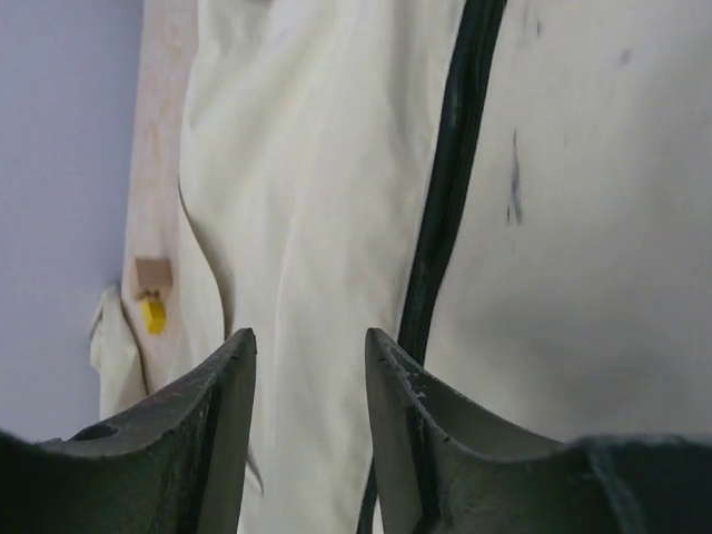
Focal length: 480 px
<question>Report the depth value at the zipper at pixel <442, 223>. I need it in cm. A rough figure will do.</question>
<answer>17cm</answer>
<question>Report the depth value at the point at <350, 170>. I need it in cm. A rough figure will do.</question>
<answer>20cm</answer>
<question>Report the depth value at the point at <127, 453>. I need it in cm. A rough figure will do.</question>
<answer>5cm</answer>
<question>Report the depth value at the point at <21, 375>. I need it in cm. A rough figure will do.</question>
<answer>59cm</answer>
